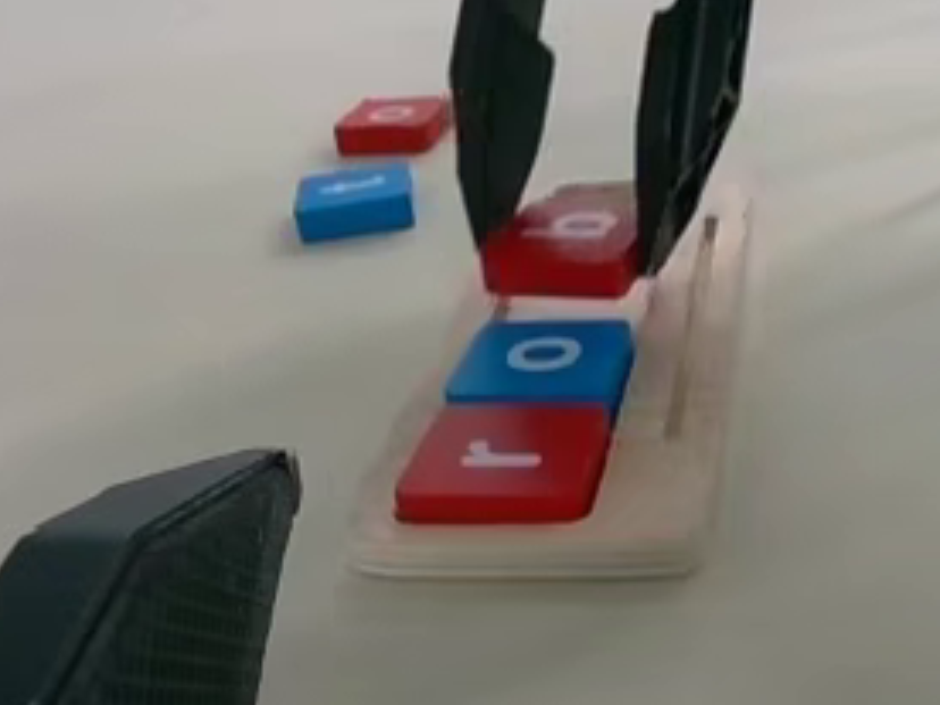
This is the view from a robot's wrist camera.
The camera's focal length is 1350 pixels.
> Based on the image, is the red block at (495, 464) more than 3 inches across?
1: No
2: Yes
1: No
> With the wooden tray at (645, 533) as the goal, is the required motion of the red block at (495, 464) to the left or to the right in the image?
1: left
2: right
2: right
